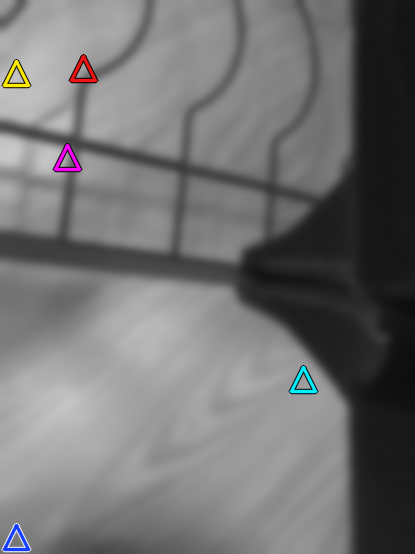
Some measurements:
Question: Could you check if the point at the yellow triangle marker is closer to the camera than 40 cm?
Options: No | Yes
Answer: Yes

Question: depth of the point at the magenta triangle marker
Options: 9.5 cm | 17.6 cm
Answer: 17.6 cm

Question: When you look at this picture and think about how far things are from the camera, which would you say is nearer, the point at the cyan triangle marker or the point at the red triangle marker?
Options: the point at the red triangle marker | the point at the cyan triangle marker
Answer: the point at the red triangle marker

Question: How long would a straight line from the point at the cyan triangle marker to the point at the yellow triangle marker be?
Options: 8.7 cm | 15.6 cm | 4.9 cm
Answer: 15.6 cm

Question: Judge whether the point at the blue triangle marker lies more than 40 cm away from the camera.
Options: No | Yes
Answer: No

